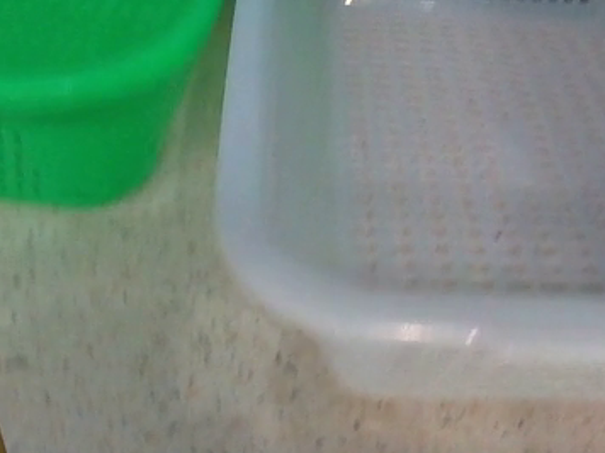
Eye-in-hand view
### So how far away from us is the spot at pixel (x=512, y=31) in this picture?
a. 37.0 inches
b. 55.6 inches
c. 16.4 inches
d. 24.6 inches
c

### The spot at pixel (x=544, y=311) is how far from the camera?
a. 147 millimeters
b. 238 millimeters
a

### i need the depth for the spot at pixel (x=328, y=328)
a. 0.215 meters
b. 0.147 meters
b

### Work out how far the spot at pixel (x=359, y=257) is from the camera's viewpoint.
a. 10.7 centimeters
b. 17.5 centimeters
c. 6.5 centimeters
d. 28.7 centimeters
d

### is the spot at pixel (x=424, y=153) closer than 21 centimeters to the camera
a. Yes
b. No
b

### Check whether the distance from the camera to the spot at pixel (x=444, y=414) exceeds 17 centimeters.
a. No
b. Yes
b

